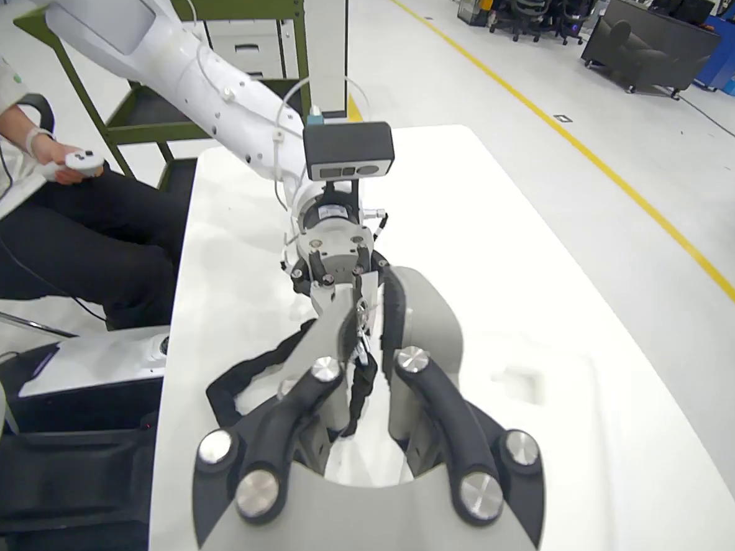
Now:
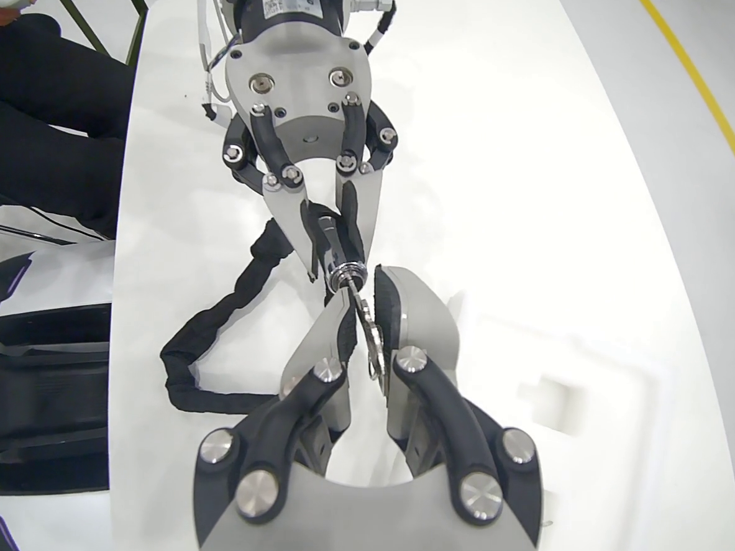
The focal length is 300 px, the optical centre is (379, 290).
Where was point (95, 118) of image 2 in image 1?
[137, 230]
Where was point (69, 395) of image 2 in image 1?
[74, 478]
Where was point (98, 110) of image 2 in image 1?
[143, 225]
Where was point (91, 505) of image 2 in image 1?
out of view
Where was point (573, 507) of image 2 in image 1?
[551, 469]
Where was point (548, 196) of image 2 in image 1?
[489, 256]
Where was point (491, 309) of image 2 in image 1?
[457, 324]
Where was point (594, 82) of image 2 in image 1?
[509, 185]
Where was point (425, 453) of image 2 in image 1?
on the gripper
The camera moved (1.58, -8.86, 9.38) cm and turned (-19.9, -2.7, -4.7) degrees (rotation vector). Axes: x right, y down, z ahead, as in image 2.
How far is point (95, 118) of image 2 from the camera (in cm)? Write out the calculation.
Match in image 1: (137, 230)
Lens distortion: too large to triangulate
Depth ≈ 49.7 cm
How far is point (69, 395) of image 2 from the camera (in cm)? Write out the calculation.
Match in image 1: (74, 478)
Lens distortion: too large to triangulate
Depth ≈ 51.4 cm
